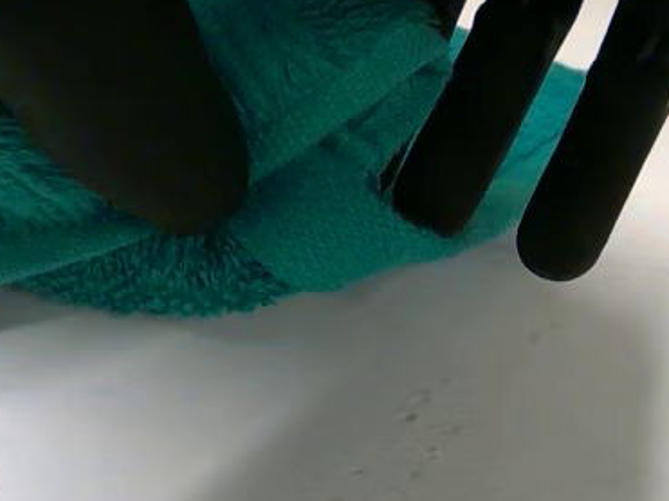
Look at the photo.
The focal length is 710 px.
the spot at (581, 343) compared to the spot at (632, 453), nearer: the spot at (632, 453)
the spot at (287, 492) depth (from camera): 0.11m
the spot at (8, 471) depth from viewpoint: 0.10m
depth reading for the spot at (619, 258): 0.18m
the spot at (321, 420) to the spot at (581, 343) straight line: 0.06m
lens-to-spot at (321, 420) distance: 0.12m
